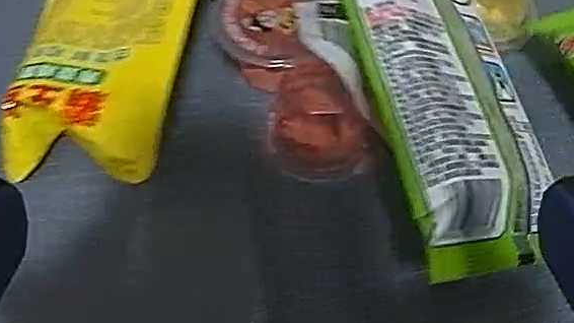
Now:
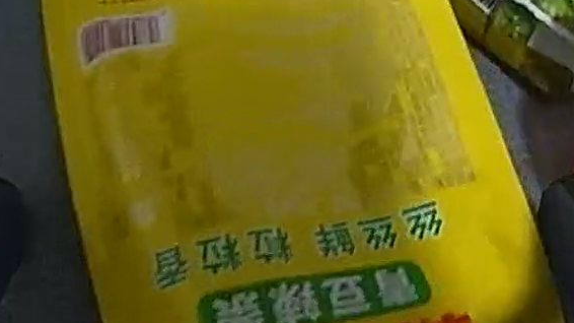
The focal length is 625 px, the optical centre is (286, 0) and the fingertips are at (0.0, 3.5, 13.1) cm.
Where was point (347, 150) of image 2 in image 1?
[115, 26]
